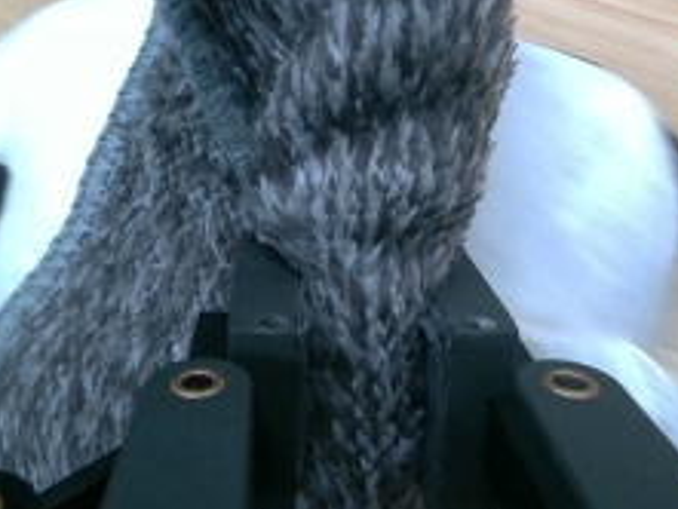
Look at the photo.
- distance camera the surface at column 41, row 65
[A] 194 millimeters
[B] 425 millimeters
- [A] 194 millimeters
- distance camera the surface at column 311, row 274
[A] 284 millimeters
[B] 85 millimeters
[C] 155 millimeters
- [B] 85 millimeters
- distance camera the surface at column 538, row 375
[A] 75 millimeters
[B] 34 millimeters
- [A] 75 millimeters
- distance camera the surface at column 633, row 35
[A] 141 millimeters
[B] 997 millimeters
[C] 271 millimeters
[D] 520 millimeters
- [C] 271 millimeters
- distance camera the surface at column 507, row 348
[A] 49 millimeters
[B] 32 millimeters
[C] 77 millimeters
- [C] 77 millimeters
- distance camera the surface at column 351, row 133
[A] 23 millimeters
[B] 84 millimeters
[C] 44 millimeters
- [B] 84 millimeters
